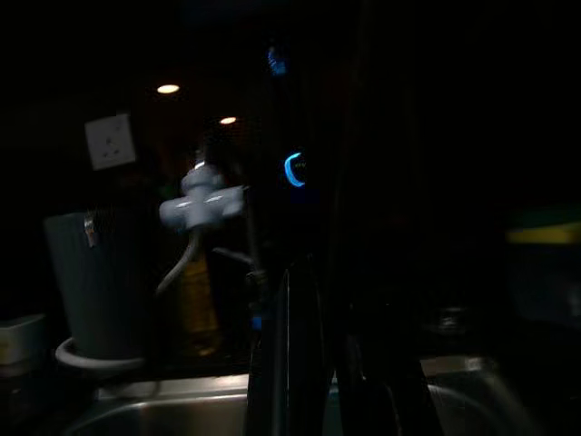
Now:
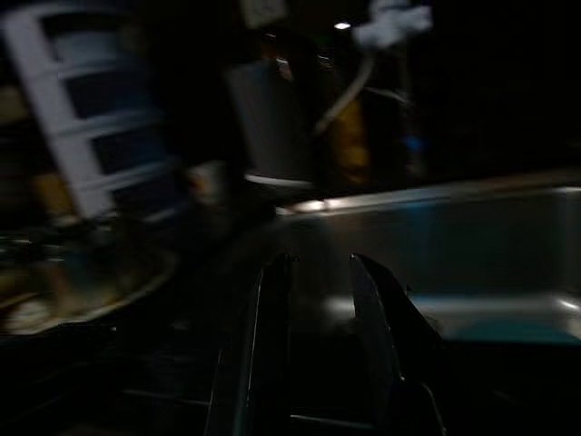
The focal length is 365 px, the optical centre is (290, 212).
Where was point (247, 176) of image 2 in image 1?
[59, 351]
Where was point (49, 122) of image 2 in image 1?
out of view
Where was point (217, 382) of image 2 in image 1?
on the gripper
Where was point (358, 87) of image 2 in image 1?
[190, 255]
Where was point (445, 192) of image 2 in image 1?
hidden
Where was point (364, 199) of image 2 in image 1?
[197, 387]
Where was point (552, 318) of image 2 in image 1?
out of view
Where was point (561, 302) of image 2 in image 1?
out of view
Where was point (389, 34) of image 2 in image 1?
[200, 213]
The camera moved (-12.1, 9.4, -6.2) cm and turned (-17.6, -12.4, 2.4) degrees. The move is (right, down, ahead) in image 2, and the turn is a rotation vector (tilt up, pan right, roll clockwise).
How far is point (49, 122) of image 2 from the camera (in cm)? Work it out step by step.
In image 1: out of view, so can't triangulate
Depth by eye ≈ 63.8 cm
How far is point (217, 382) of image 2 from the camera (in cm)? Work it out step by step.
In image 1: it moves with the camera, so can't triangulate
Depth by eye ≈ 6.9 cm
